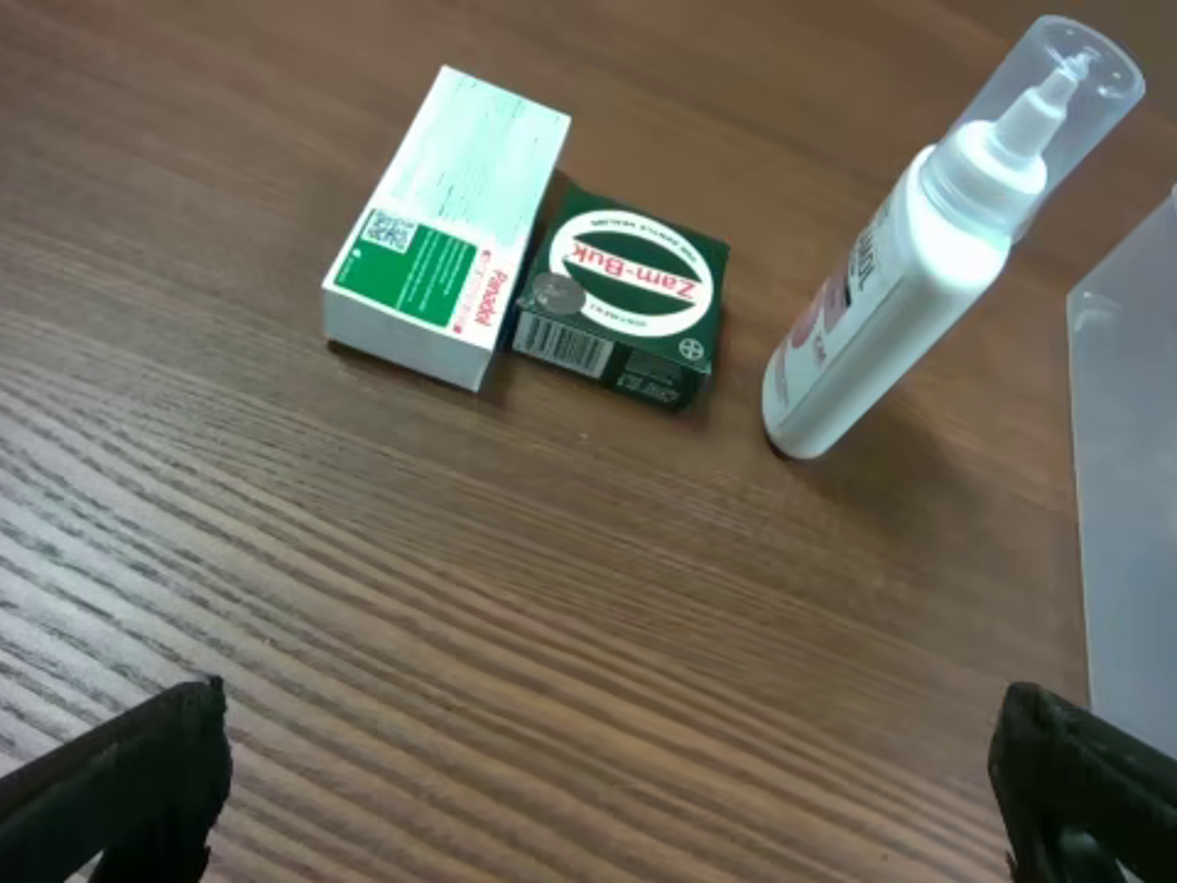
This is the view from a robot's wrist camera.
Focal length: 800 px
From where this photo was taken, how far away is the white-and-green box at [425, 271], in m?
0.236

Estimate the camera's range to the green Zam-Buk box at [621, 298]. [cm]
25.6

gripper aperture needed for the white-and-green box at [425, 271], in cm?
4.8

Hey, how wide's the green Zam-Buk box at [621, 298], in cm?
6.2

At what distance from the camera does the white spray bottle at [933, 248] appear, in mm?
200

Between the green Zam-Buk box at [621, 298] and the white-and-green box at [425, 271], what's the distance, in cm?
6.2

